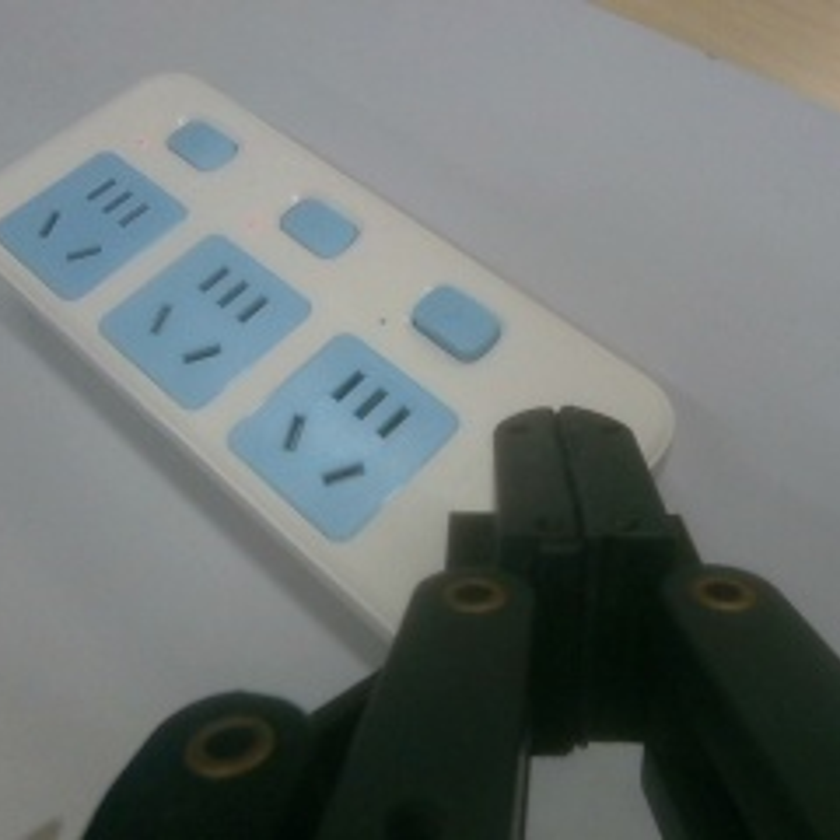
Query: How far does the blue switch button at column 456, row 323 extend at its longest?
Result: 1.8 centimetres
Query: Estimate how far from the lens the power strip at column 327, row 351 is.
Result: 15.6 centimetres
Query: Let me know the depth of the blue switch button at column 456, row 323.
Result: 15.7 centimetres
